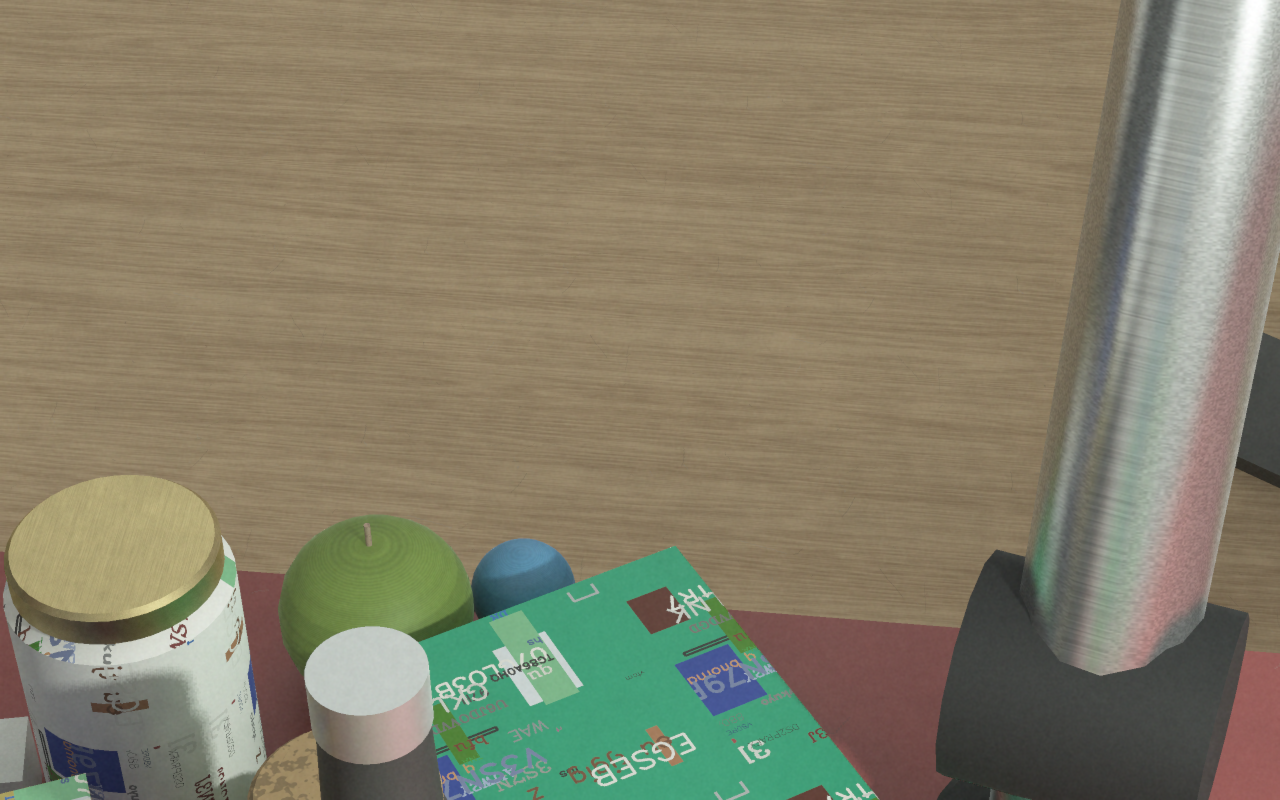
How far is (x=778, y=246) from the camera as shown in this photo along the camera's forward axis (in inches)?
102.97

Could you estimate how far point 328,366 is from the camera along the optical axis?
2.476 meters

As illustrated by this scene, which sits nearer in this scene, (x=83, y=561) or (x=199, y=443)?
(x=83, y=561)

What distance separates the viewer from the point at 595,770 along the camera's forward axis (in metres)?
0.913

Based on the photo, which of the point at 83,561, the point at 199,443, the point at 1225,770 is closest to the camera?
the point at 83,561

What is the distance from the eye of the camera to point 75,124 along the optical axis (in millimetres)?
2812

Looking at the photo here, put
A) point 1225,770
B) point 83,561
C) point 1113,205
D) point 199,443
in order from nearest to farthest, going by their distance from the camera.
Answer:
point 1113,205 → point 83,561 → point 1225,770 → point 199,443

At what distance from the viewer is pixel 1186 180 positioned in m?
0.759

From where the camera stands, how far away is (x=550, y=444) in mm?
2381

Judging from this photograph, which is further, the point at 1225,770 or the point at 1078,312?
the point at 1225,770

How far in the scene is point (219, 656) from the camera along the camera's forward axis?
0.916 meters

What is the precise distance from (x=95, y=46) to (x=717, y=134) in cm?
73.9

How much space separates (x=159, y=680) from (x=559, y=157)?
6.182 feet

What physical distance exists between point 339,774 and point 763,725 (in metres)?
0.330

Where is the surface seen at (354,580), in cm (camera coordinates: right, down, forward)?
(-10.9, 6.9, 97.8)

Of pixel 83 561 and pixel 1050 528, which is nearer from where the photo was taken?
pixel 1050 528

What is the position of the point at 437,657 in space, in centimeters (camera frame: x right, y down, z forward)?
(-7.6, 9.7, 95.8)

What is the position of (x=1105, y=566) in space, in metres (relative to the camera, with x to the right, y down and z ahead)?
(0.148, 0.053, 0.814)

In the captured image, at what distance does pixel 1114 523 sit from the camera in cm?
80.8

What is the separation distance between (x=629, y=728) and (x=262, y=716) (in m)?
0.172

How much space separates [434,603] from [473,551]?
128.9 centimetres

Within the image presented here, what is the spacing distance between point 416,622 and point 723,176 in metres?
1.774

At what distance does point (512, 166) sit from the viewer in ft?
8.974
